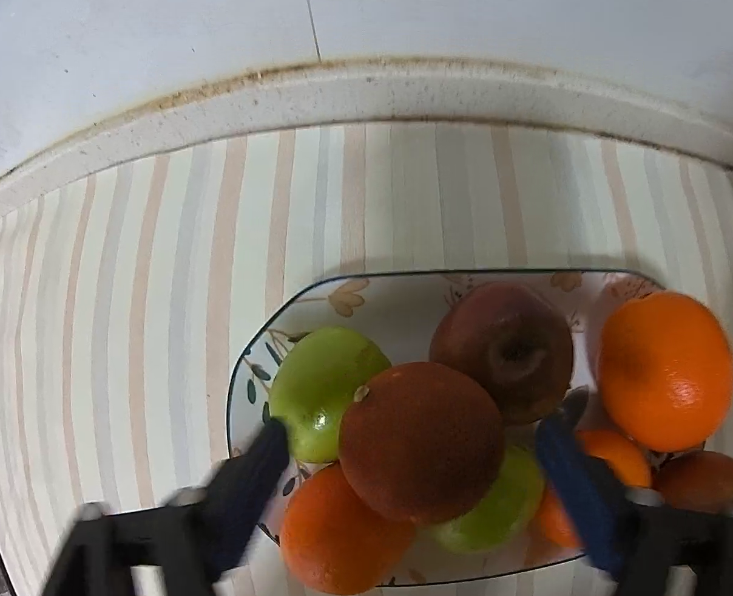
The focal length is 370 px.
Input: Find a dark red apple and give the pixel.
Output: (501, 352)
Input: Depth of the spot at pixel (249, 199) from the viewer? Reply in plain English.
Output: From the viewpoint of this photo, the spot at pixel (249, 199) is 224 mm away.
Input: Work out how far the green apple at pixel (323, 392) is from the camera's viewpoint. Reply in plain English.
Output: The green apple at pixel (323, 392) lies at roughly 140 mm from the camera.
